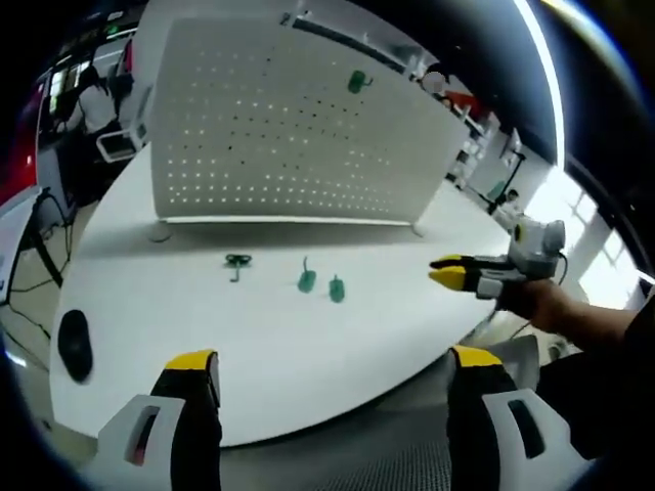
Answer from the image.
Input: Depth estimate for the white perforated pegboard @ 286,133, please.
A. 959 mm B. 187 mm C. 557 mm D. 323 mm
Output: D.
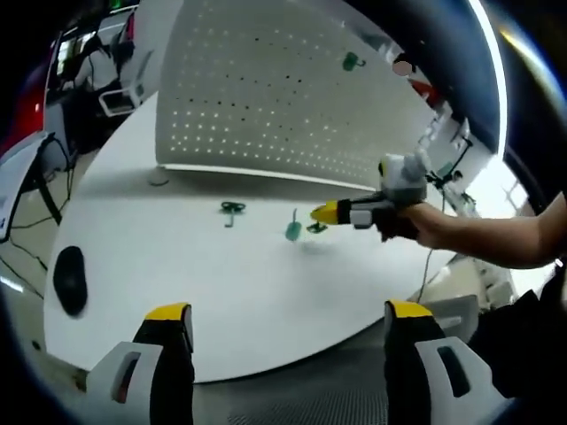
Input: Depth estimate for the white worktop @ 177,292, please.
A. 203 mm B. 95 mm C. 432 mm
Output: A.
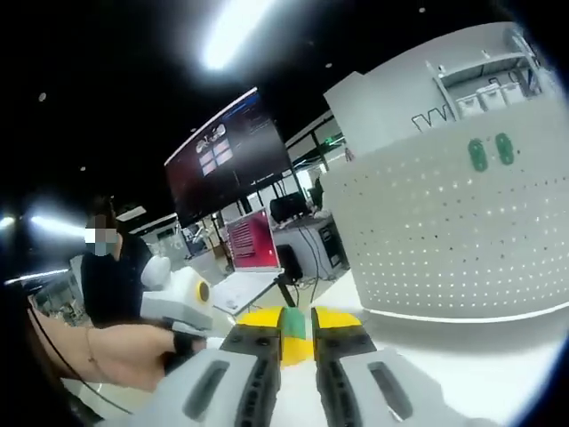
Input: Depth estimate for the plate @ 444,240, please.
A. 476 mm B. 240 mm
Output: B.
